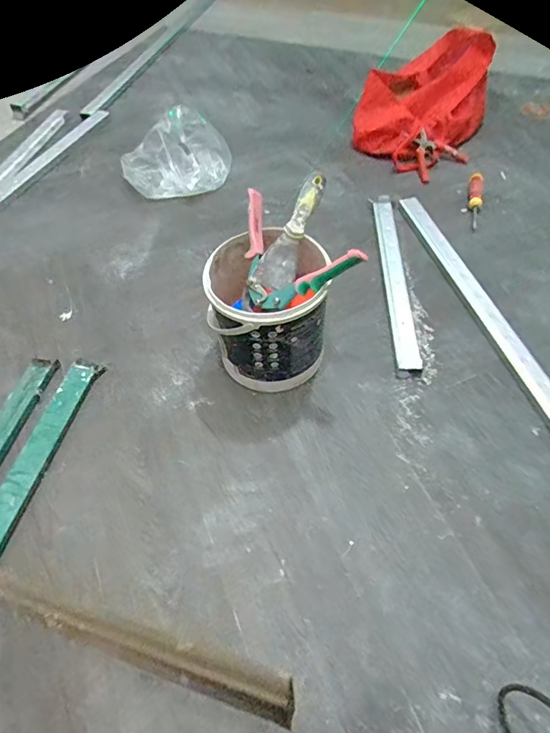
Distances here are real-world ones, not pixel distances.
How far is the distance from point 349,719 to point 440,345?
0.550 metres

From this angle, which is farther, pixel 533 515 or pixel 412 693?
pixel 533 515

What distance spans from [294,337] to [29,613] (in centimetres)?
47.9

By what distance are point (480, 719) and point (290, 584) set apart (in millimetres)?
247

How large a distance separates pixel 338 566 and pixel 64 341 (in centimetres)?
59.3

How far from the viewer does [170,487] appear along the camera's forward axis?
650mm

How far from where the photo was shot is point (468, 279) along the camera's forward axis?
830 millimetres

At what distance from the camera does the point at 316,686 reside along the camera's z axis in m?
0.511

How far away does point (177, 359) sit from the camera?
2.553 feet

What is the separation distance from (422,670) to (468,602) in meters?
0.100

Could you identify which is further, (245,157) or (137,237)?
(245,157)

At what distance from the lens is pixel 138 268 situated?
0.914m

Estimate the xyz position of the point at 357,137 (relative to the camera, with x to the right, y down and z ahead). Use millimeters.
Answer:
(200, -554, 1085)

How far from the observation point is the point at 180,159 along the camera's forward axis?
1.077 meters

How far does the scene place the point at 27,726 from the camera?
49.8 centimetres

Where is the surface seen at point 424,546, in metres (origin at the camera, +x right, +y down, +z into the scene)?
(0.199, 0.240, 0.597)

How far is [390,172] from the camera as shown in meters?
1.043

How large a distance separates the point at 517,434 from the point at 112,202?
0.960 metres

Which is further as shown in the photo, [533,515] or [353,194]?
[353,194]

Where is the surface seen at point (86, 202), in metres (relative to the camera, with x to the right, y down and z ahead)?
(-0.441, -0.384, 1.048)

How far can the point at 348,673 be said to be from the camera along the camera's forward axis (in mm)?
519

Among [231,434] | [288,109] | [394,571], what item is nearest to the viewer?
[394,571]

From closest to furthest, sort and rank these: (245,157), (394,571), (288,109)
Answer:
(394,571) < (245,157) < (288,109)
